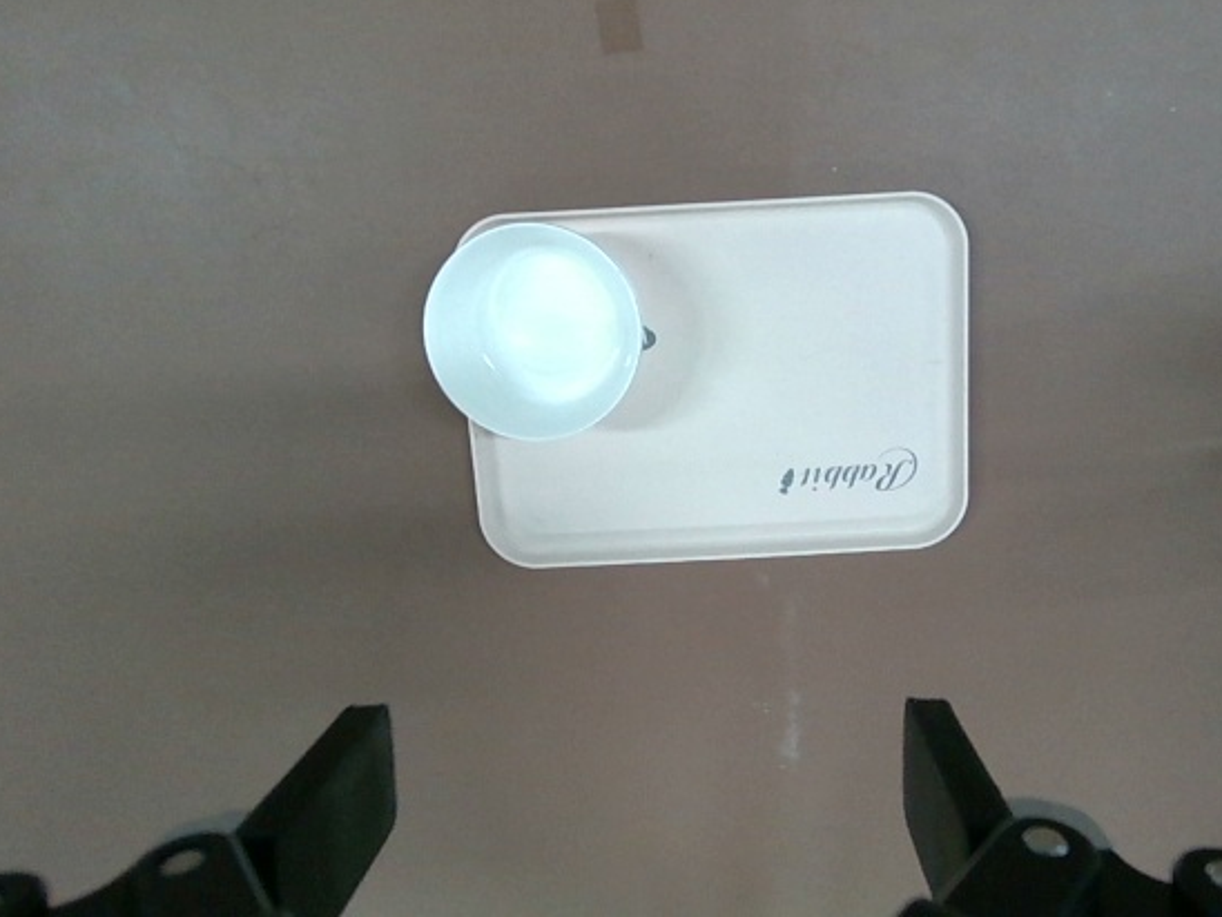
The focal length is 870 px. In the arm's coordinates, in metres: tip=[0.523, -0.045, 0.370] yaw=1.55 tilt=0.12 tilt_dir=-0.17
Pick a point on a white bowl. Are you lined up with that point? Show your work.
White bowl: pixel (534, 331)
Spot straight below the gripper: (700, 368)
Gap right in the image ≈ -0.098 m
Gap up in the image ≈ 0.027 m
Image right, in the arm's axes = (cos(yaw), sin(yaw)) = (cos(1.55), sin(1.55)) = (0.021, 1.000)
Image up, in the arm's axes = (-sin(yaw), cos(yaw)) = (-1.000, 0.021)
Move = gap right * image right + gap up * image up = -0.098 * (0.021, 1.000) + 0.027 * (-1.000, 0.021) = (-0.029, -0.097) m
Goal = tip + move = (0.523, -0.045) + (-0.029, -0.097) = (0.494, -0.142) m
Length of the move = sqrt((-0.029)^2 + (-0.097)^2) = 0.101 m
Lined up (within 0.02 m)? 0.101 >= 0.02, so no
